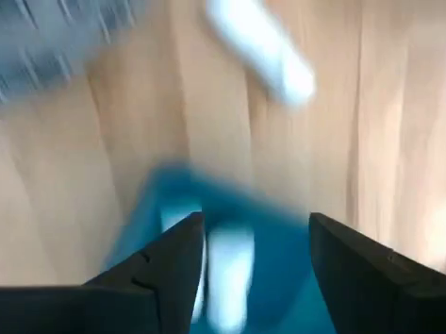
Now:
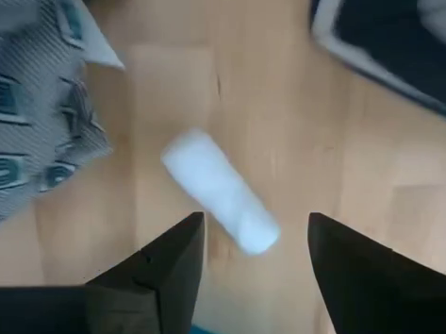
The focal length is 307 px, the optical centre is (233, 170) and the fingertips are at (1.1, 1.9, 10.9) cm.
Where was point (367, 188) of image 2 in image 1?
[384, 46]
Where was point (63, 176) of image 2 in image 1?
[113, 29]
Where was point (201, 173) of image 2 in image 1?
[238, 22]
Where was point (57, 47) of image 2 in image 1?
out of view
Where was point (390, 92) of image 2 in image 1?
out of view
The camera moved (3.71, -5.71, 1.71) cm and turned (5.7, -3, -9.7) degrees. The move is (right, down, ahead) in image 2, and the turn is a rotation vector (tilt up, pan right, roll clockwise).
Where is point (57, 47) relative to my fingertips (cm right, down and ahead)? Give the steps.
In image 1: out of view, so can't triangulate
Depth ≈ 10.7 cm
Right of the camera = (x - centre x) * depth / focal length = (57 - 233) * 10.7 / 307 = -6.1 cm
Down from the camera = (y - centre y) * depth / focal length = (47 - 170) * 10.7 / 307 = -4.3 cm
From the fingertips = (right, down, depth) - fingertips = (-6.1, -4.3, 10.7) - (1.1, 1.9, 10.9) = (-7.2, -6.2, -0.2) cm
Between the fingers? no
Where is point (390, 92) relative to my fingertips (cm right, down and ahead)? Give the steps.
In image 1: out of view, so can't triangulate
Depth ≈ 19.9 cm
Right of the camera = (x - centre x) * depth / focal length = (390 - 233) * 19.9 / 307 = 10.2 cm
Down from the camera = (y - centre y) * depth / focal length = (92 - 170) * 19.9 / 307 = -5.1 cm
From the fingertips = (right, down, depth) - fingertips = (10.2, -5.1, 19.9) - (1.1, 1.9, 10.9) = (9.1, -7.0, 9.0) cm
Between the fingers? no
